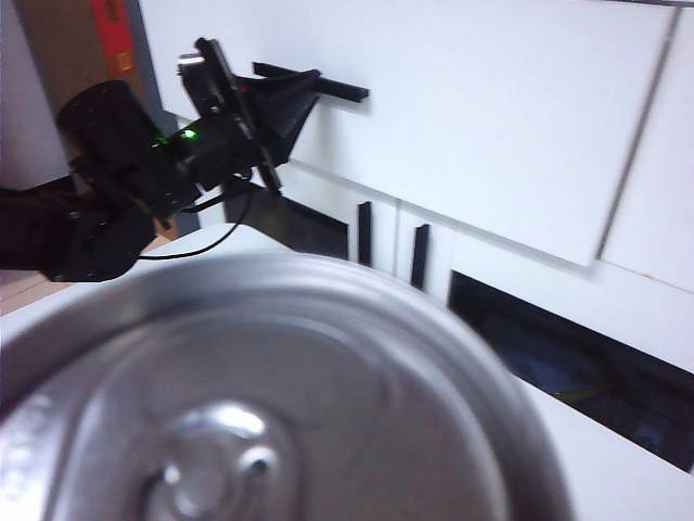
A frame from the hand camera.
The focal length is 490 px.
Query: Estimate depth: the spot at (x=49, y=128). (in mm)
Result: ~2105 millimetres.
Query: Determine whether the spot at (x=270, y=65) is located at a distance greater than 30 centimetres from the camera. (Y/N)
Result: Y.
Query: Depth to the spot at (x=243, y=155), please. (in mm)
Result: ~437 millimetres.
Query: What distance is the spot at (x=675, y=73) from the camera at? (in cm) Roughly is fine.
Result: ~32 centimetres.
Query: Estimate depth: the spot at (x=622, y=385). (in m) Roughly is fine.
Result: ~0.45 metres.
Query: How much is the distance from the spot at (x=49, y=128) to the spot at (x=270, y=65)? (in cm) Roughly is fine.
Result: ~199 centimetres.
